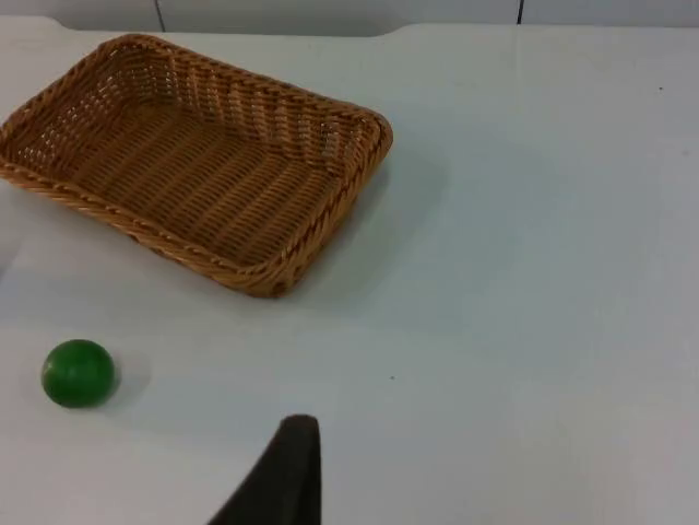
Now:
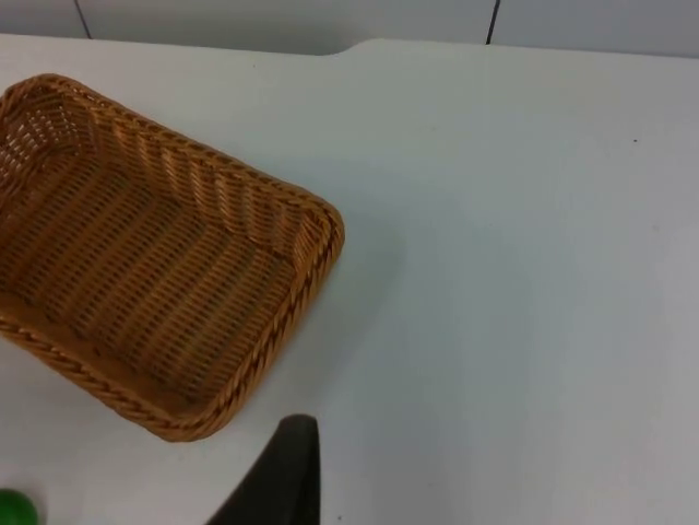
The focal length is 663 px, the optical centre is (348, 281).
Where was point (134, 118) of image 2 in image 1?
[208, 61]
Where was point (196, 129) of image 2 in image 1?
hidden
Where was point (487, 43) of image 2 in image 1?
[518, 23]
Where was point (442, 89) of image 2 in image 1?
[478, 56]
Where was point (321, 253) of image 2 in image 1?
[372, 149]
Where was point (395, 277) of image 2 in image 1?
[439, 193]
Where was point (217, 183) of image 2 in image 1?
[279, 110]
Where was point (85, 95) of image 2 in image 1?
[165, 48]
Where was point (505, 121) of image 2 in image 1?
[536, 78]
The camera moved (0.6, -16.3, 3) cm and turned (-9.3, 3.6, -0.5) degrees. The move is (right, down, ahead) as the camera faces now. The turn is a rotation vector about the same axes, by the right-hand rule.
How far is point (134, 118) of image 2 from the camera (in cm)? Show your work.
In image 1: (208, 61)
Lens distortion: small
Corrected for the turn = (208, 61) rotated by (9.3, -3.6, 0.5) degrees = (154, -73)
Parallax in y = -73 − 118 = -191 px
Pixels from centre = -73 − 281 = -354 px
Depth = (focal length × move down − pixels from centre × move ahead) ÷ parallax = (663 × (-16.3) − (-354) × 3) ÷ (-191) = (-10806.9 − (-1062)) ÷ (-191) = -9744.9 ÷ (-191) = 51.0 cm
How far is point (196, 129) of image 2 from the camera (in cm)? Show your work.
In image 1: hidden, so can't triangulate
Estimated depth ≈ 59.8 cm
